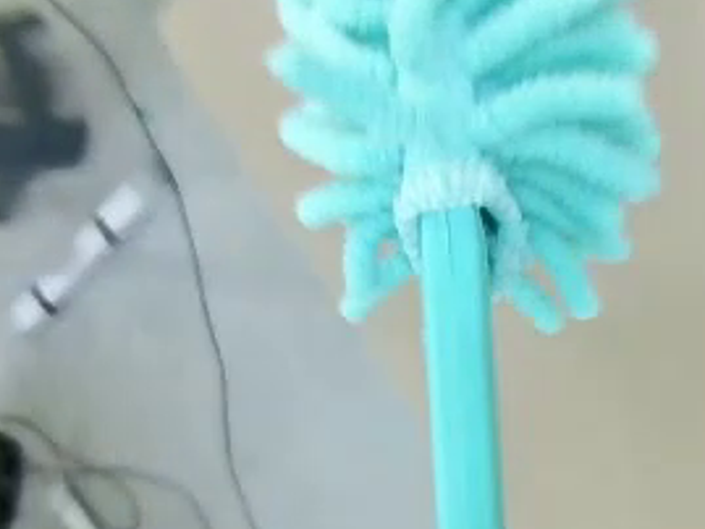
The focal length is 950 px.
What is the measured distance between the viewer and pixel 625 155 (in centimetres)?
14.8

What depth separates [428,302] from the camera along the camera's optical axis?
0.14m

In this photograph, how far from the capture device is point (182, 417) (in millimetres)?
1740

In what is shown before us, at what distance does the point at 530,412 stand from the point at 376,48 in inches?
15.02

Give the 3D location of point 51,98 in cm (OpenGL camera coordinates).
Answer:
(-58.3, 33.5, -178.1)

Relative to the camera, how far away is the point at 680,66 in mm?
436

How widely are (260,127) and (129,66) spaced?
123.1 cm

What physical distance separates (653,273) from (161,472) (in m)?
1.48

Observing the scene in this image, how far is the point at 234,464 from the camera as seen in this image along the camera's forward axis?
1.71 meters

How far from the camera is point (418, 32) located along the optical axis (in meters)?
0.14

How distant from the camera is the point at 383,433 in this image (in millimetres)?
1567

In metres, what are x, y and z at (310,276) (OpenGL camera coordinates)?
(-0.070, -0.019, -1.583)

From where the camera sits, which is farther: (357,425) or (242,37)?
(357,425)

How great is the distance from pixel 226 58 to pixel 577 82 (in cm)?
43.3

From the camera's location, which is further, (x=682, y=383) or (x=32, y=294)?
(x=32, y=294)

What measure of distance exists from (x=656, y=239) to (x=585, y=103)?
1.091 ft

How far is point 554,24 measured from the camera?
0.14m

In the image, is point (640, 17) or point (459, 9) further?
point (640, 17)

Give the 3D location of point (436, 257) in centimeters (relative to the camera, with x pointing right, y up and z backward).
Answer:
(1.2, 0.1, -13.6)

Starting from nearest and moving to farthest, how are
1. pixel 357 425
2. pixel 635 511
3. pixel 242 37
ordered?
pixel 635 511 < pixel 242 37 < pixel 357 425

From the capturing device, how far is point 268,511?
5.545 ft

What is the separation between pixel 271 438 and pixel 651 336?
1265 millimetres

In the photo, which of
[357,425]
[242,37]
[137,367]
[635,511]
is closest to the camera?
[635,511]
